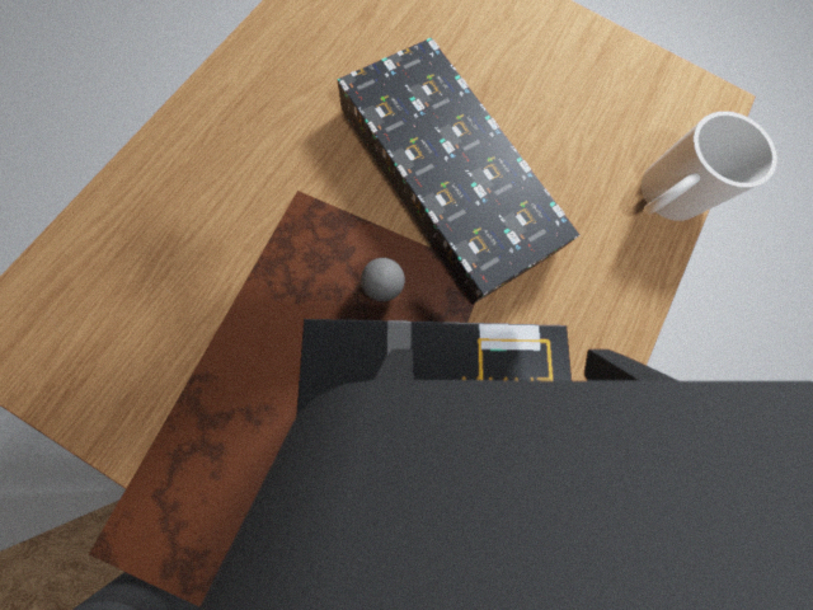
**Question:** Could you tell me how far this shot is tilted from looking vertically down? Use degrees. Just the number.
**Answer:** 14

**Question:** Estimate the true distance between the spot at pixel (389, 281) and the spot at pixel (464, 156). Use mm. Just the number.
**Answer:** 142

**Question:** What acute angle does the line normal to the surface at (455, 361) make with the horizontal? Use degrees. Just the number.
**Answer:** 90

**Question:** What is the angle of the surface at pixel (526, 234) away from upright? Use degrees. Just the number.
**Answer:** 90

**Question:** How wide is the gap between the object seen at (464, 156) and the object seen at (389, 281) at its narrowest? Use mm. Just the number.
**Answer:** 44

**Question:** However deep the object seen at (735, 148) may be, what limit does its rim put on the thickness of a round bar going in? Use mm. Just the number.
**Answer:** 71

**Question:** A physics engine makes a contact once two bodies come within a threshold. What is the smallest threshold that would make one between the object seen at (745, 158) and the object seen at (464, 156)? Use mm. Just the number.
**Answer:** 84

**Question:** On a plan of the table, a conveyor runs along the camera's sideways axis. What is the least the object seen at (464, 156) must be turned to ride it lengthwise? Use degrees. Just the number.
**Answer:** 58

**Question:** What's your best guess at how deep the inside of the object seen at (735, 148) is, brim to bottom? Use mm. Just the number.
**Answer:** 69

